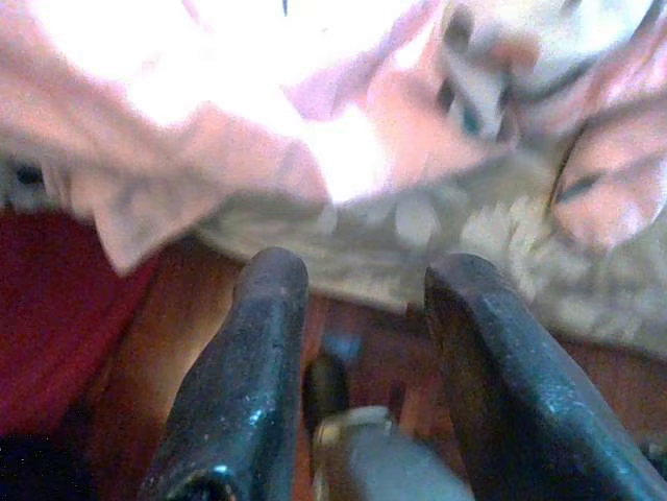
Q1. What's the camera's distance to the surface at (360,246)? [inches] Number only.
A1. 13.4

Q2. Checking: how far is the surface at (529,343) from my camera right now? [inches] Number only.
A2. 2.4

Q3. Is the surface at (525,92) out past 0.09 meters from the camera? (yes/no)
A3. yes

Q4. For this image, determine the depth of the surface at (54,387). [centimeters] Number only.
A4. 50.5

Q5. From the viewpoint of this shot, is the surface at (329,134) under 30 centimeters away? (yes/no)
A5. yes

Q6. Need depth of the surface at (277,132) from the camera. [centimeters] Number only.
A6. 19.5

